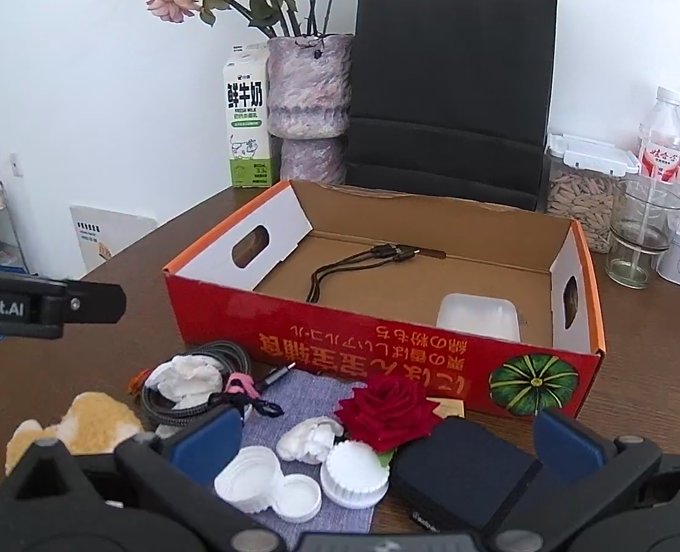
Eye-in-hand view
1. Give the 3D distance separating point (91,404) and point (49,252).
150.5cm
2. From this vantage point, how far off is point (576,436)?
9.4cm
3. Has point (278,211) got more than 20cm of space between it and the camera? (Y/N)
Y
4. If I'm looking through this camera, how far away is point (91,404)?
23.3cm
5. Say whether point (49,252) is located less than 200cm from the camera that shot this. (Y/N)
Y
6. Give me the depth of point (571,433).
9.7cm
